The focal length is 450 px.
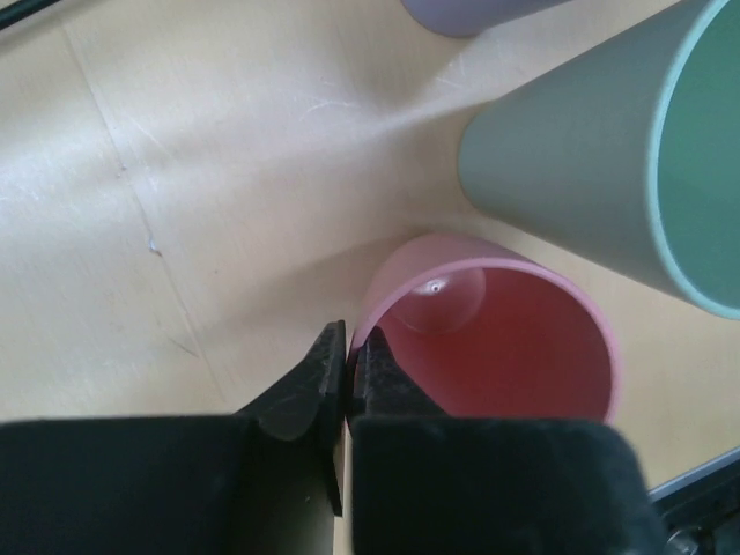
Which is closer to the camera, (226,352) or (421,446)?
(421,446)

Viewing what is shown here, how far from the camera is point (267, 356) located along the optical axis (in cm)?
21.3

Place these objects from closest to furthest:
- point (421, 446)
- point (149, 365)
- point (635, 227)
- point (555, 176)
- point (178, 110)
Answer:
1. point (421, 446)
2. point (635, 227)
3. point (555, 176)
4. point (178, 110)
5. point (149, 365)

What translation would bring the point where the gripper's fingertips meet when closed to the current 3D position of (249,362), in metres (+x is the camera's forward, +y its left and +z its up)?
(0.061, 0.052, -0.020)

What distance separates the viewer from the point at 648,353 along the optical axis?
0.276 m

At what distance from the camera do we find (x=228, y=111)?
7.23 inches

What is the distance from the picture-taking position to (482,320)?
0.199 m

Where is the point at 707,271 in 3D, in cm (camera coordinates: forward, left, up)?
(13.0, -9.7, 0.4)

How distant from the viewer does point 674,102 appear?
0.156 m

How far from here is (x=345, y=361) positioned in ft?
0.410

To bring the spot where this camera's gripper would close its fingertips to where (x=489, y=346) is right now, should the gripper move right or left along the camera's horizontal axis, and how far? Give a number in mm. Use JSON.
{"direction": "right", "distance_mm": 54}

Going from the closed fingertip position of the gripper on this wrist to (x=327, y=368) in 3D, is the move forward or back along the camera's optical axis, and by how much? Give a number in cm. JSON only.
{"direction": "back", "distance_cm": 4.6}

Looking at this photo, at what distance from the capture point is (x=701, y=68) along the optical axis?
0.142m

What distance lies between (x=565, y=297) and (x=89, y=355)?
18.9 cm

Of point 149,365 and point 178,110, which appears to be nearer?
point 178,110

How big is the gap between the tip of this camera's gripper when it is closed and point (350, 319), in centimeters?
7.0

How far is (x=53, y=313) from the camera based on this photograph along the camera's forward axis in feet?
0.603

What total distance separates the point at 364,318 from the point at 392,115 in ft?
0.384

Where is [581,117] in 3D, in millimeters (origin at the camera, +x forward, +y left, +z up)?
(119, -55, 44)

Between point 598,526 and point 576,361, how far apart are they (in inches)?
4.78

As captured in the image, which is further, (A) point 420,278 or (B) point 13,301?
(B) point 13,301

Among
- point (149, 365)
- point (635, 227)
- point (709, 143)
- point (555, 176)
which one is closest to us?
point (635, 227)

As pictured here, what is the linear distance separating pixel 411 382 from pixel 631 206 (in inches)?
2.57

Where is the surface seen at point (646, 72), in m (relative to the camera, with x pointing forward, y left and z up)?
(0.098, -0.060, 0.046)

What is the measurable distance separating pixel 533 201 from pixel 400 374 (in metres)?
0.086

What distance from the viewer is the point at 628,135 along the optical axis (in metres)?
0.101

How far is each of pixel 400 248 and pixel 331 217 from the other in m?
0.034
